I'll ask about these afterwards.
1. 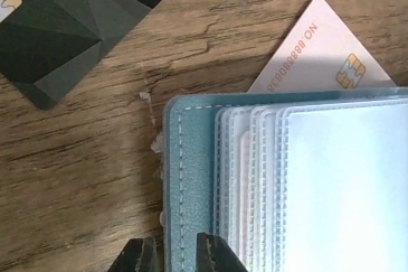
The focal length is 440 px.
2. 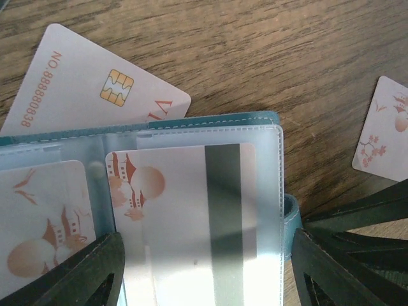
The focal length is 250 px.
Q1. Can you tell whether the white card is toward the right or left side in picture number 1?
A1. Right.

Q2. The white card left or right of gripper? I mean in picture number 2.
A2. Left.

